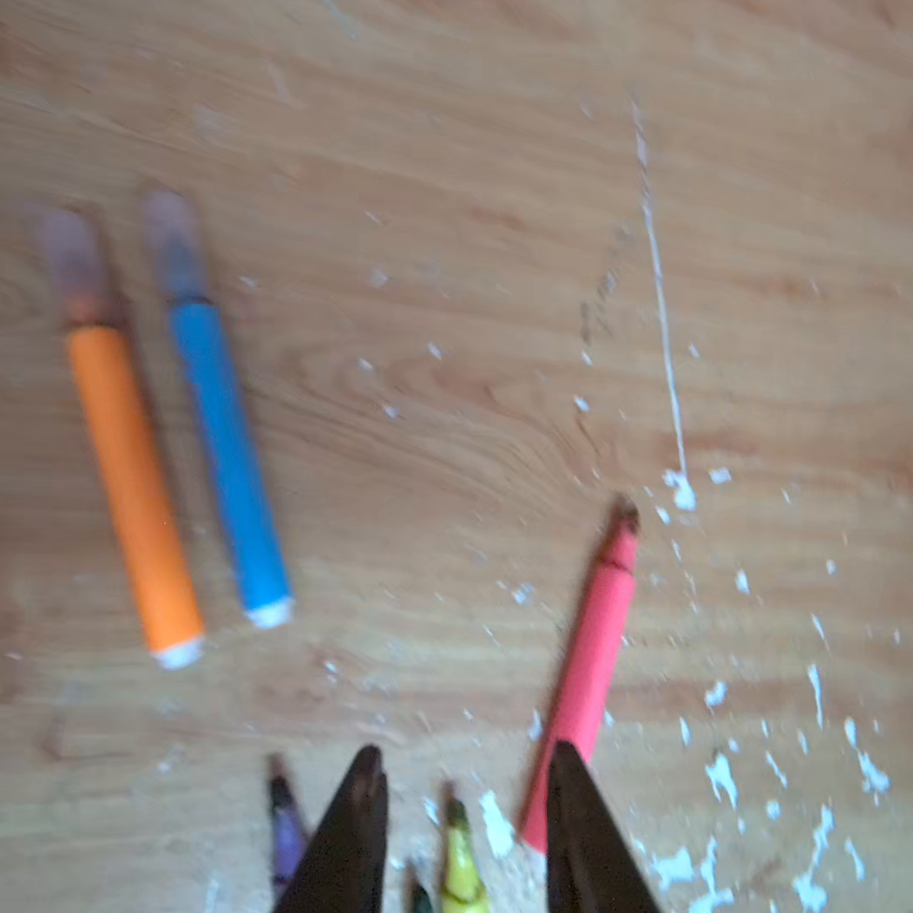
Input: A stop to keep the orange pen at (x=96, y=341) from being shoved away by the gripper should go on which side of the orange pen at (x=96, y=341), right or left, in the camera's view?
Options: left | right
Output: left
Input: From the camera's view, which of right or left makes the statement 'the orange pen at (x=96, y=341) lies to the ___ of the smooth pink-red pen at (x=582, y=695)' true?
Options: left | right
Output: left
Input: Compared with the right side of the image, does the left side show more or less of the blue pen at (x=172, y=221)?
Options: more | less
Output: more
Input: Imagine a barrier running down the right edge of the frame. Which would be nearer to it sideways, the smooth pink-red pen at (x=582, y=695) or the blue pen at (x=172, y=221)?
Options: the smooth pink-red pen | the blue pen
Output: the smooth pink-red pen
